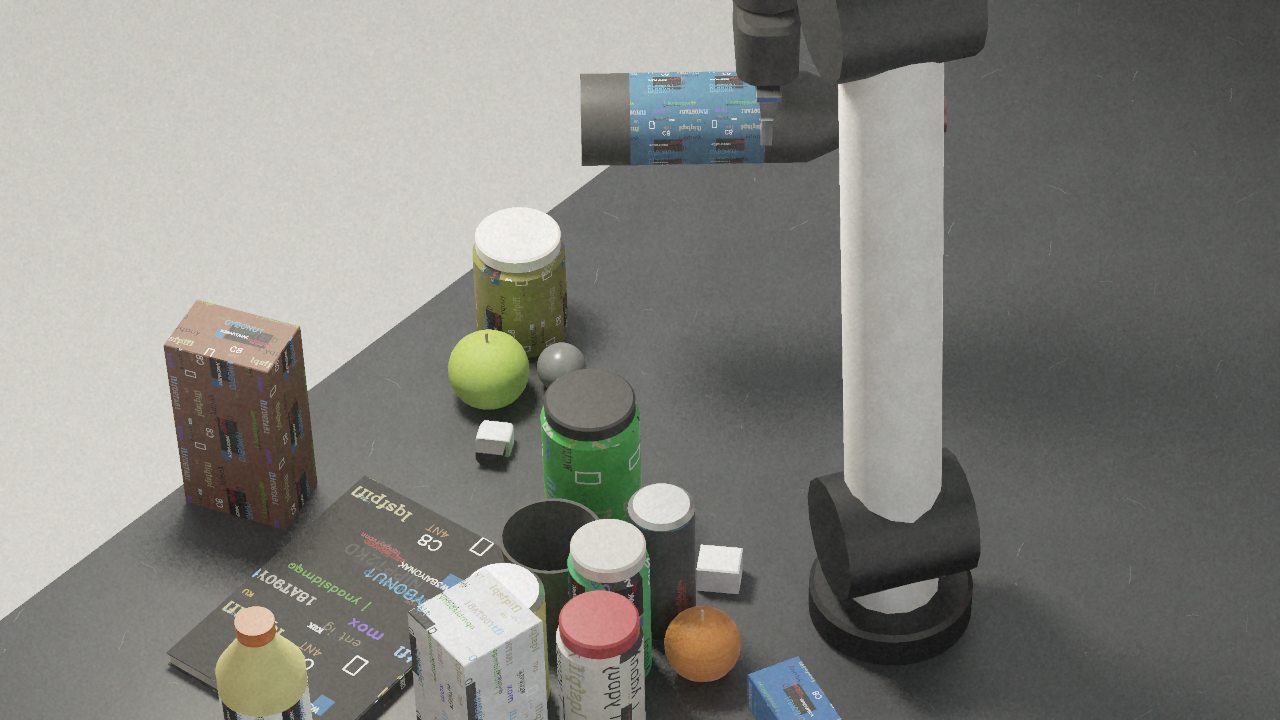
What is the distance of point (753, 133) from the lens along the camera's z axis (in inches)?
114.48

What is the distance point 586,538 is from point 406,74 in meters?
1.790

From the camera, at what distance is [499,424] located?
3033 mm

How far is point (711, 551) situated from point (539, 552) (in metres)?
0.140

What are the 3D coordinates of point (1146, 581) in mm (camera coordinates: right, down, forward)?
(414, 181, 2912)

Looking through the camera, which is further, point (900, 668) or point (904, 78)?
point (900, 668)

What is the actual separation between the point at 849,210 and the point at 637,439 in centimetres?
36.8

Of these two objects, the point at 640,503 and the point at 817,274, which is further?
the point at 817,274

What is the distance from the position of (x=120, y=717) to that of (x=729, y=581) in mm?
501

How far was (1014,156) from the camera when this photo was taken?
3.317 metres

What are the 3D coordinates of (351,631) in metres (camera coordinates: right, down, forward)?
(-0.232, 0.218, 2.867)

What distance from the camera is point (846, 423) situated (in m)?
2.754

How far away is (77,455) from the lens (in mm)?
3968

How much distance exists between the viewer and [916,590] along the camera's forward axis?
2.831 m

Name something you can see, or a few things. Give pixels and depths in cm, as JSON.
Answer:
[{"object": "block", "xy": [719, 569], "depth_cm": 289.3}, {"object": "jar", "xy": [600, 658], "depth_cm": 270.0}]

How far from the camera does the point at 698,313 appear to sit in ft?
10.378

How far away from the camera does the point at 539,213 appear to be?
309.0 centimetres

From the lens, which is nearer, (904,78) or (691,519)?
(904,78)
